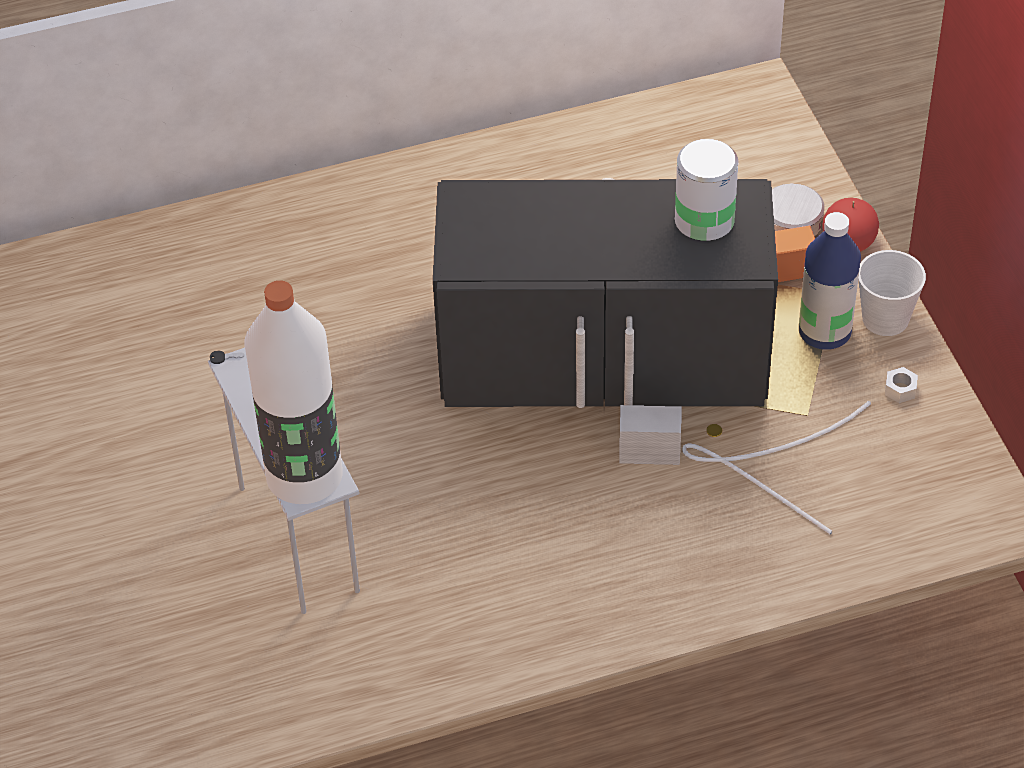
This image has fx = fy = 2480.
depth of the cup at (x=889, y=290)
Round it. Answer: It's 11 ft away.
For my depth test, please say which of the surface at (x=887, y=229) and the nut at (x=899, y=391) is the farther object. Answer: Looks like the surface at (x=887, y=229).
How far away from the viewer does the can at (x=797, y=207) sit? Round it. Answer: I'd estimate 11 ft.
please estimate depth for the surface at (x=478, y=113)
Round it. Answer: Roughly 12 ft.
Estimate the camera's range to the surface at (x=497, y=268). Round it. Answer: It's about 10 ft away.
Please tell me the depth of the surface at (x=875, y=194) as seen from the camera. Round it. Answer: The depth is 15 ft.
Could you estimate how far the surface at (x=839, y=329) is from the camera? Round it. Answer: I'd estimate 11 ft.
